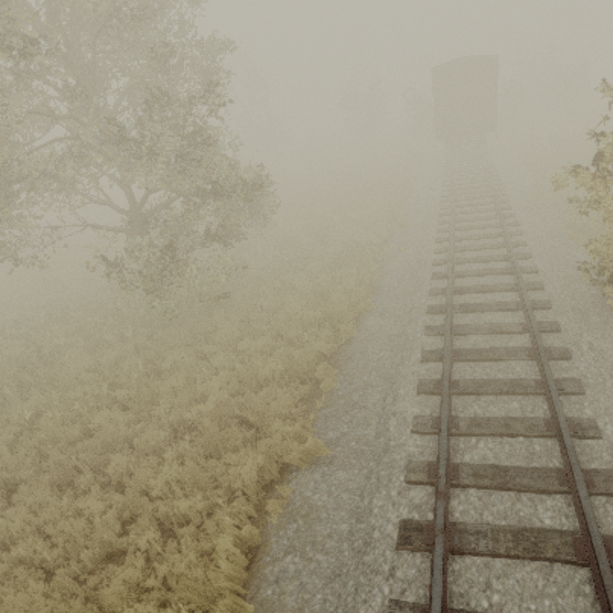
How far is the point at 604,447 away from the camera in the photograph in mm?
6110

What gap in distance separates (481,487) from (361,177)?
27506mm

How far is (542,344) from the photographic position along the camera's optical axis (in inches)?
326

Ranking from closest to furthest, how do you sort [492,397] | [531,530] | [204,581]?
[531,530]
[204,581]
[492,397]

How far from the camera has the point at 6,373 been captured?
39.4ft

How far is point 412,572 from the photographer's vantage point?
16.1ft

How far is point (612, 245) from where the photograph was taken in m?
9.25

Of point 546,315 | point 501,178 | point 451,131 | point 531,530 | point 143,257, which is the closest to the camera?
point 531,530

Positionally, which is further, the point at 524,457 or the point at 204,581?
the point at 524,457

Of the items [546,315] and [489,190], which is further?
[489,190]

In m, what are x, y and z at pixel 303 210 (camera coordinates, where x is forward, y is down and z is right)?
(23.64, -4.43, -0.12)

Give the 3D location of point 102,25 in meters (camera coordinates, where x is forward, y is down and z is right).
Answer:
(12.27, -6.55, -4.78)

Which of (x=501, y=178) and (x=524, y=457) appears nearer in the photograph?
(x=524, y=457)

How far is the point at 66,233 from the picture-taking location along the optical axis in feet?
98.9

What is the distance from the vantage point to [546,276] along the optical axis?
11.5 metres

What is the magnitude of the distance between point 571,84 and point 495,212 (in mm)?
29499

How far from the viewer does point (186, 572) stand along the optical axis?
18.4 ft

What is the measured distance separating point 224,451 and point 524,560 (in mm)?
5043

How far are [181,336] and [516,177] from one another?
17.5 m

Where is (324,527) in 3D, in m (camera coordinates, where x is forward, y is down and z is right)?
(5.87, 2.78, 0.23)

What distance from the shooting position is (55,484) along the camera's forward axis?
8.42 meters

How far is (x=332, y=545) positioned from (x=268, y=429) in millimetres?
3032
